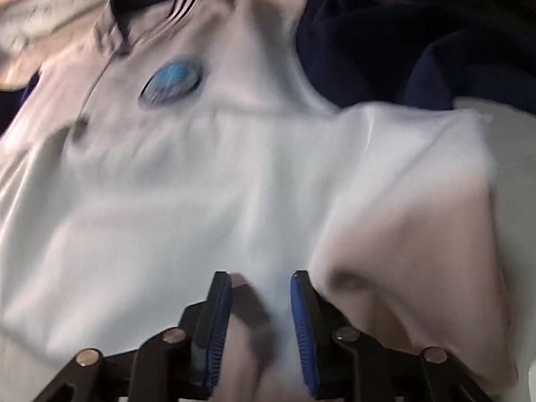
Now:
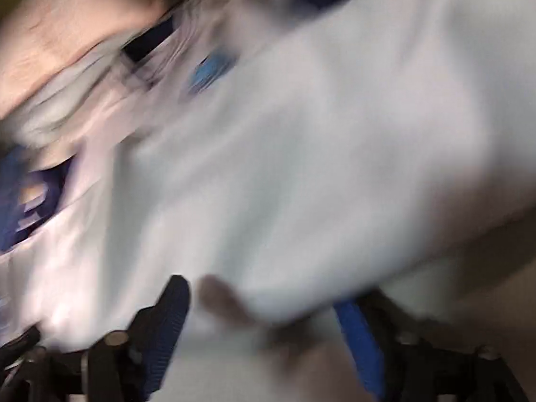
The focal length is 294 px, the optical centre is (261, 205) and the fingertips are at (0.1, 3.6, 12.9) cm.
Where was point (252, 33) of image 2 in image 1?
[233, 58]
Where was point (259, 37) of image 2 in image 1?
[236, 70]
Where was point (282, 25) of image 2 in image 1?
[264, 72]
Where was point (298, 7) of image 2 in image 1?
[290, 56]
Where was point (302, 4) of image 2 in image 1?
[294, 57]
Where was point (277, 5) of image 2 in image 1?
[273, 39]
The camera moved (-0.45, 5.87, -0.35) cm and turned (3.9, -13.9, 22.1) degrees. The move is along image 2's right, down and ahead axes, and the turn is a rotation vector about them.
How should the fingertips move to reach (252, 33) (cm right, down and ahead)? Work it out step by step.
Match in image 1: (233, 58)
Lens distortion: too large to triangulate
Estimated depth: about 24.0 cm
Right of the camera: about -0.9 cm
Down from the camera: about -16.1 cm
Offset = (right, down, depth) - fingertips = (-0.9, -16.1, 24.0) - (0.1, 3.6, 12.9) = (-1.0, -19.7, 11.1) cm
Between the fingers? no
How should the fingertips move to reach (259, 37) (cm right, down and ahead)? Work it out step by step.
Match in image 1: (236, 70)
Lens distortion: too large to triangulate
Estimated depth: about 22.8 cm
Right of the camera: about -0.2 cm
Down from the camera: about -14.8 cm
Offset = (right, down, depth) - fingertips = (-0.2, -14.8, 22.8) - (0.1, 3.6, 12.9) = (-0.3, -18.4, 9.9) cm
Between the fingers? no
